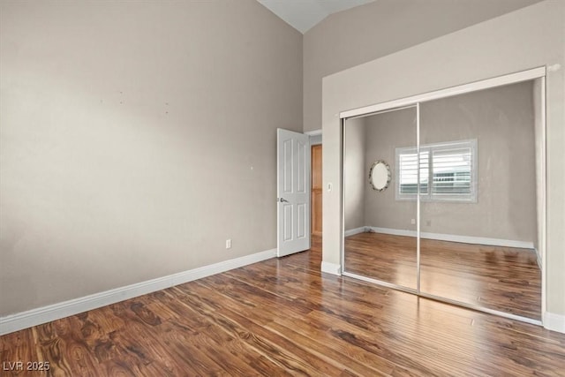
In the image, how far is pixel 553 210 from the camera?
6.95ft

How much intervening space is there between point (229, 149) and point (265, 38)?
2.07m

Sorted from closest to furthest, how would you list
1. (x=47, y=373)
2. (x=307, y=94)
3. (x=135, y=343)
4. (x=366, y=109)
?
(x=47, y=373) → (x=135, y=343) → (x=366, y=109) → (x=307, y=94)

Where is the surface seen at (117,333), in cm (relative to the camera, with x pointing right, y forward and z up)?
(-137, 215, -121)

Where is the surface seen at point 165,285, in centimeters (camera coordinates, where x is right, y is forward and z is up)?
(-140, 310, -117)

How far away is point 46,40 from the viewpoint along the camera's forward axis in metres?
2.33

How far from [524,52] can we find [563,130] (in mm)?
750

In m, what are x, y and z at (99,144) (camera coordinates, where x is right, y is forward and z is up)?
(-1.86, 2.63, 0.45)

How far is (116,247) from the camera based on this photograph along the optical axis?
2.75 metres

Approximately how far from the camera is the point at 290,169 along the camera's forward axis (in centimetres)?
456

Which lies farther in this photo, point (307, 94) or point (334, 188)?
point (307, 94)

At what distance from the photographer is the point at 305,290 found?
9.73 feet

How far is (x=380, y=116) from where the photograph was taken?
3.20m

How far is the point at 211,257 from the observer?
359cm

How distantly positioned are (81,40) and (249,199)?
2.67 metres

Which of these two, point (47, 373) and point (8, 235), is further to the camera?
point (8, 235)

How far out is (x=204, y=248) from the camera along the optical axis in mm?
3510

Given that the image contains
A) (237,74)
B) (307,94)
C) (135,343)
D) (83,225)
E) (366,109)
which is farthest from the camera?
(307,94)

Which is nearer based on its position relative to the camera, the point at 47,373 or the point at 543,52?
the point at 47,373

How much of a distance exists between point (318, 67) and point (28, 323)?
518 centimetres

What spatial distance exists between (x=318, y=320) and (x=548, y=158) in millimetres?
2357

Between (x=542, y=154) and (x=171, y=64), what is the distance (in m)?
3.90

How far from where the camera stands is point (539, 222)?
224 centimetres
